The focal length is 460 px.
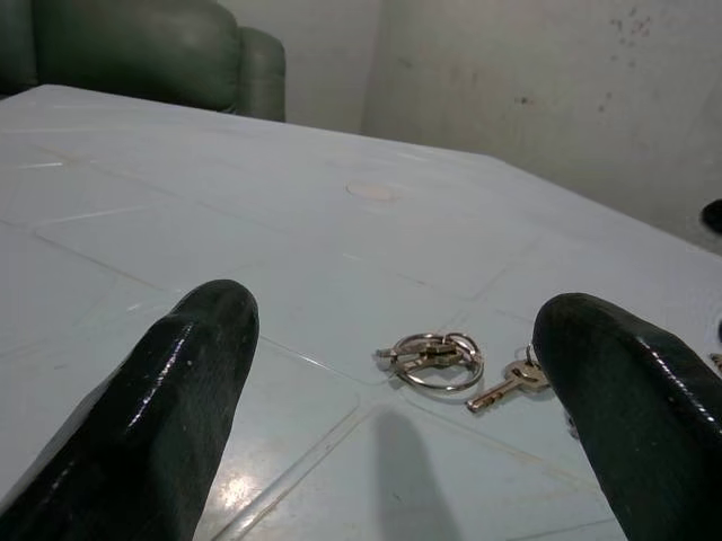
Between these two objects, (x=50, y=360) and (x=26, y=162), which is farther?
(x=26, y=162)

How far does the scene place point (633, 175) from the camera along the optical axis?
0.824 m

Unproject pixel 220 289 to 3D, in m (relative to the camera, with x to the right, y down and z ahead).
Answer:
(-0.031, 0.004, 0.093)

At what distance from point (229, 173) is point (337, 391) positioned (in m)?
0.318

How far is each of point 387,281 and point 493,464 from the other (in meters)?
0.140

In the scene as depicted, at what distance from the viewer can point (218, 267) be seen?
0.256 m

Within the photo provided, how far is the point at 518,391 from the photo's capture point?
0.203 meters

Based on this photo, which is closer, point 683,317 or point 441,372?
point 441,372

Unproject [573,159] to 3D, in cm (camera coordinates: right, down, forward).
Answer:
(39.0, -21.0, 88.6)

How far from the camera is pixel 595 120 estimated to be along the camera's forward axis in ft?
2.809

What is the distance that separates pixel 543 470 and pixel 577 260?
267 millimetres

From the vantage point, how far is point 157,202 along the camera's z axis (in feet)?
1.079

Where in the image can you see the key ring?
(431, 358)

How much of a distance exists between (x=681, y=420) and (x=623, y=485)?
1.9 cm

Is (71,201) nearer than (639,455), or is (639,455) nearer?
(639,455)

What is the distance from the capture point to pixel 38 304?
193 millimetres

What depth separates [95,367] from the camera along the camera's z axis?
0.166 metres

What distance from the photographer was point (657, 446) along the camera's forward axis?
0.216 ft
